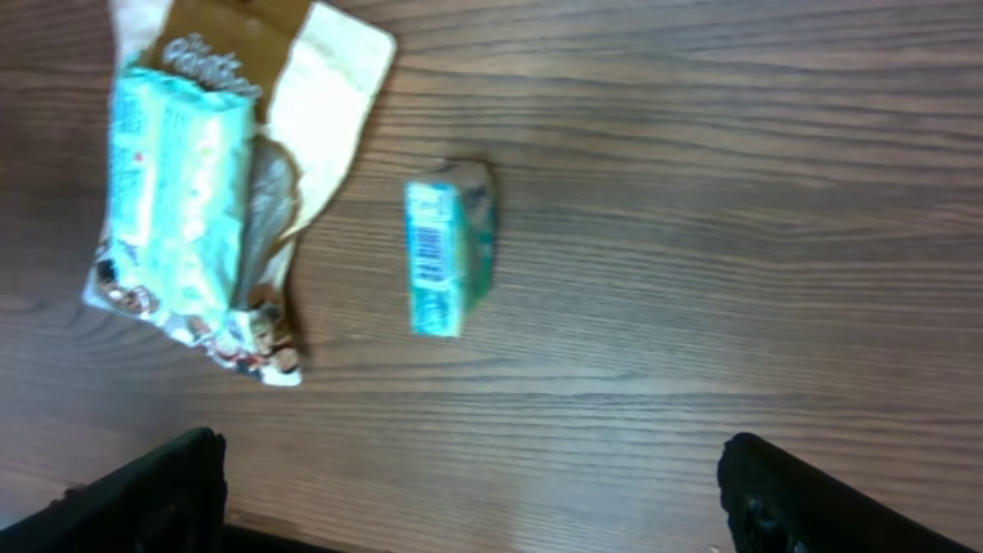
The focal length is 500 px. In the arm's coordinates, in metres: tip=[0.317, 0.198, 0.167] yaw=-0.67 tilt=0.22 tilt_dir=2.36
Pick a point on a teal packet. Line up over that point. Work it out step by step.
Teal packet: at (182, 125)
Where the gripper would land: (565, 211)
Gap right in the picture ≈ -0.171 m
Gap up in the picture ≈ 0.043 m
Picture right, in the arm's axes = (cos(yaw), sin(yaw)) = (cos(-0.67), sin(-0.67)) = (0.784, -0.621)
Picture up, in the arm's axes = (-sin(yaw), cos(yaw)) = (0.621, 0.784)
Move = gap right * picture right + gap up * picture up = -0.171 * (0.784, -0.621) + 0.043 * (0.621, 0.784) = (-0.107, 0.140) m
New position = tip + move = (0.317, 0.198) + (-0.107, 0.140) = (0.210, 0.338) m
Length of the move = sqrt((-0.107)^2 + 0.140^2) = 0.176 m
Already lined up (within 0.02 m)? 0.176 >= 0.02, so no
